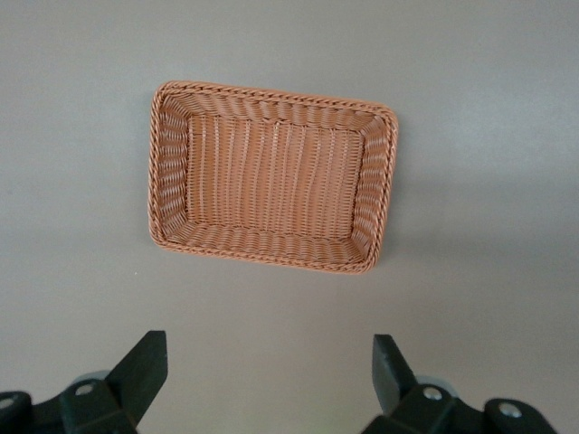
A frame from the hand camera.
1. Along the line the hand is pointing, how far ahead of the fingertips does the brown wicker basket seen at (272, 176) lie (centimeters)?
40.2 centimeters
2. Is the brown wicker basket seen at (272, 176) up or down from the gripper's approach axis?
up
